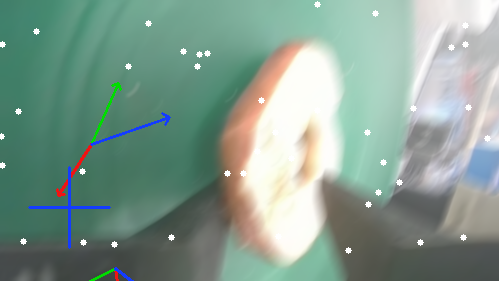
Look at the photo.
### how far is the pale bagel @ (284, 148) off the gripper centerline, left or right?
I'd say 0.3 centimetres to the right.

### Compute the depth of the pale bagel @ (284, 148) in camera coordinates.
That's 10.2 centimetres.

